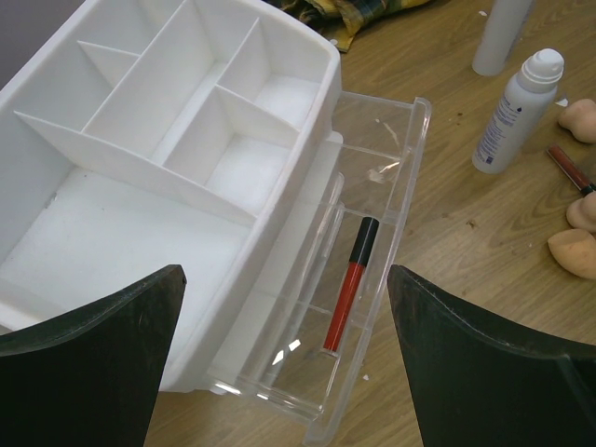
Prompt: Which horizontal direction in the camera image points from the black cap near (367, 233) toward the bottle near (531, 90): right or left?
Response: right

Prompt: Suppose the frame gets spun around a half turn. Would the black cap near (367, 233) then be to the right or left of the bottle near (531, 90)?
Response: right

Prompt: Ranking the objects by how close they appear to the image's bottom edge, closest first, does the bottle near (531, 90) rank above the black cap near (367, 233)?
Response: no

